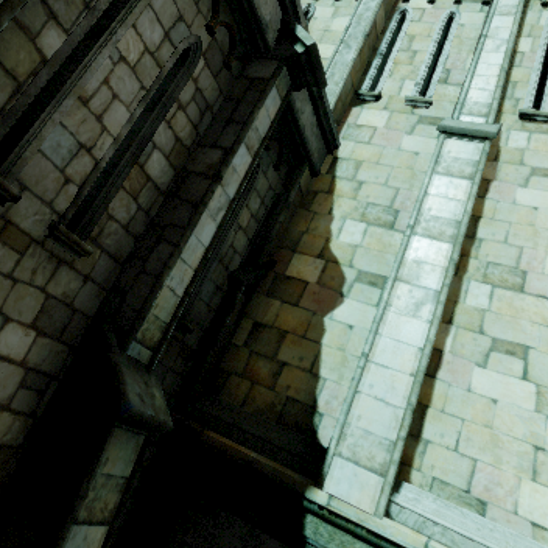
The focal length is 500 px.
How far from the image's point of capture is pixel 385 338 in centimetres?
641

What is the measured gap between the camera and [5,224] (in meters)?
3.87

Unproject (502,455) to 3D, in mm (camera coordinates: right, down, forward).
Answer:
(2575, 1979, 5977)

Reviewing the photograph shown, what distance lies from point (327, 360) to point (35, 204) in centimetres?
434

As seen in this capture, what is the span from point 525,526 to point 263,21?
248 inches

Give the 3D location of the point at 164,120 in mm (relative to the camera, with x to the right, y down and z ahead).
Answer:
(-1153, -1632, 5059)

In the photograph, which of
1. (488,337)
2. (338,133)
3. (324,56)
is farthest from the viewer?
(324,56)

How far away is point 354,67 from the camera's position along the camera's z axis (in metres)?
8.91

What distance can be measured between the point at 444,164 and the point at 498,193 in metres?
0.95

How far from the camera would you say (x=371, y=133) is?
342 inches

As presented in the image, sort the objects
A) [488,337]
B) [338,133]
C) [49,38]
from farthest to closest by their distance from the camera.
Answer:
[338,133]
[488,337]
[49,38]

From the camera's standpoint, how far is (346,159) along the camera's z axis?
8552 millimetres

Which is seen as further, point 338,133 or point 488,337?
point 338,133

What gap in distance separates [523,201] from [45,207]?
6.49m

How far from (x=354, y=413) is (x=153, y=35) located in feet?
15.4

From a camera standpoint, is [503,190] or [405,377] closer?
[405,377]

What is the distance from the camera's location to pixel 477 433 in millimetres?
6136

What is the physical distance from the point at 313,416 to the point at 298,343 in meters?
0.99

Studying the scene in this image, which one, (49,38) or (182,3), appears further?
(182,3)

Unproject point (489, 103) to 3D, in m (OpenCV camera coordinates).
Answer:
(3.58, -2.85, 7.89)

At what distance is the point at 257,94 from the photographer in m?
5.73

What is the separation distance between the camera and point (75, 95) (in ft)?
13.1

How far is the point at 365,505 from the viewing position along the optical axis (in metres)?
5.67
